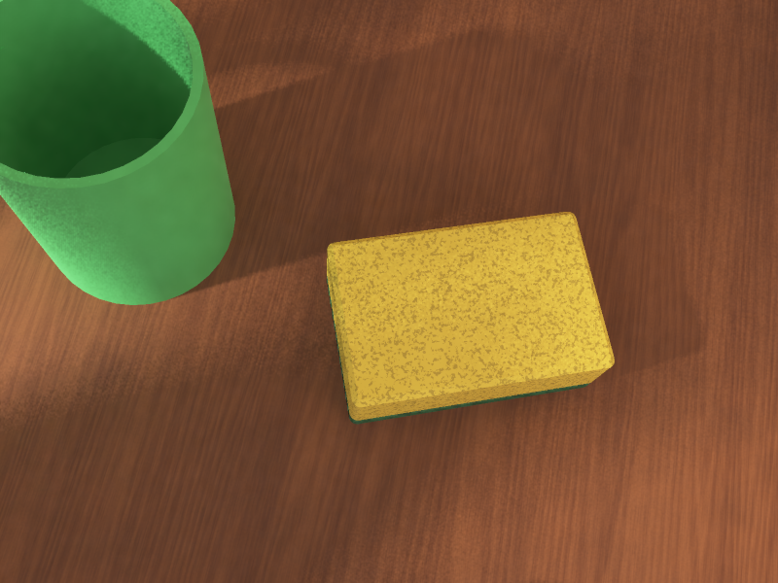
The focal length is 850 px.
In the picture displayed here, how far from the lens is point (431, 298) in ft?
0.96

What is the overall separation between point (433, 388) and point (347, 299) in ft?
0.14

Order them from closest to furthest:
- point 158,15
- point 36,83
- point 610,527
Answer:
point 158,15, point 36,83, point 610,527

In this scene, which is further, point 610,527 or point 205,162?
point 610,527

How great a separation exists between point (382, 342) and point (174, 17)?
0.396 feet

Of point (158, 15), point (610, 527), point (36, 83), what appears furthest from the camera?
point (610, 527)

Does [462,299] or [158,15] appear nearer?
[158,15]

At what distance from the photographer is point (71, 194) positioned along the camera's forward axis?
229mm

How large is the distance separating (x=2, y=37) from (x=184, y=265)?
0.09 metres

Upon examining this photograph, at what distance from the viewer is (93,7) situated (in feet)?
0.86

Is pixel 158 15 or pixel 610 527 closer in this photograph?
pixel 158 15

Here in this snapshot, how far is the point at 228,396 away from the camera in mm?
307

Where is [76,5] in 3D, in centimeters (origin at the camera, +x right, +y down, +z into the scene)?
(-9.6, -8.8, 25.9)

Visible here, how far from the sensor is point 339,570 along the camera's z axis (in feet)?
0.95

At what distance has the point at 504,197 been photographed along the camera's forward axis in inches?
13.52

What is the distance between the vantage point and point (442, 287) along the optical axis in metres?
0.29

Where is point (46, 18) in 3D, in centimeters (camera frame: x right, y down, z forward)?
(-10.5, -8.4, 26.0)

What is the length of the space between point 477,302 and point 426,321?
0.064 ft

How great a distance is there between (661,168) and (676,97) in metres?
0.04

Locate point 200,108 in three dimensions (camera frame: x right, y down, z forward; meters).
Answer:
(-0.054, -0.052, 0.241)

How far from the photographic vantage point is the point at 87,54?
282 mm

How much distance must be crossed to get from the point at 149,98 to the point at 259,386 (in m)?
0.11

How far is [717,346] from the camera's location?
329 mm
